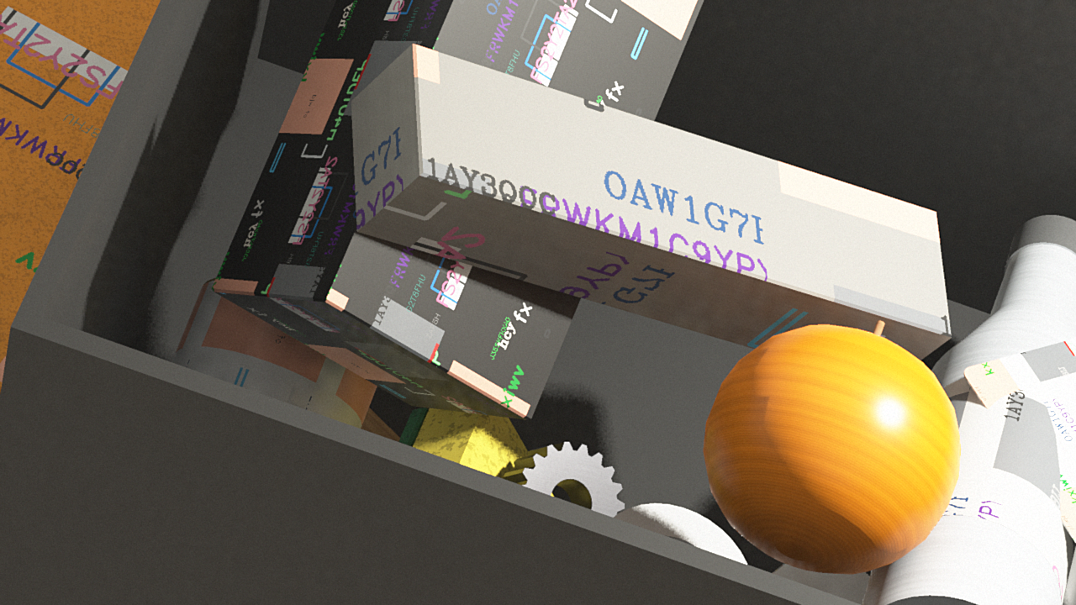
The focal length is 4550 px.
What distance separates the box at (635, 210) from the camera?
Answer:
About 1.40 m from the camera.
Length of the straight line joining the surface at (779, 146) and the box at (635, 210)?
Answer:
Around 0.22 m.
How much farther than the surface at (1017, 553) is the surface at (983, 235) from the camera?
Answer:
by 0.22 m
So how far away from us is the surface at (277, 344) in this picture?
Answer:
The surface at (277, 344) sits about 1.47 m away.
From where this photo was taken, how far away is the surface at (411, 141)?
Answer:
The camera is 1.36 m from the surface at (411, 141).
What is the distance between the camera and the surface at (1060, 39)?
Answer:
1.53 m or so.
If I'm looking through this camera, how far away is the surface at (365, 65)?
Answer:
That's 1.42 m.
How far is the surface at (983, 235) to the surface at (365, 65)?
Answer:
Roughly 0.30 m.
